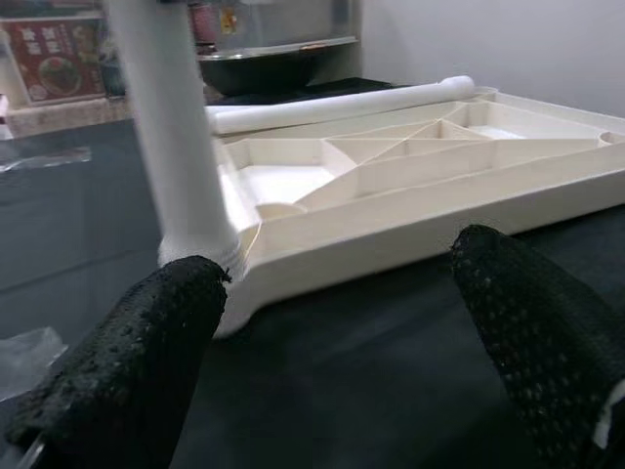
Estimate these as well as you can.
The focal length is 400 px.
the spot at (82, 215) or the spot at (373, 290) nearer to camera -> The spot at (82, 215) and the spot at (373, 290) differ in depth, and the closer of them is the spot at (373, 290).
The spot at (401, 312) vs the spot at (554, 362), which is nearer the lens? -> Between the spot at (401, 312) and the spot at (554, 362), the one closer to the camera is the spot at (554, 362).
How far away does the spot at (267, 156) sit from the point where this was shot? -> The scene depth at the spot at (267, 156) is 43.9 cm.
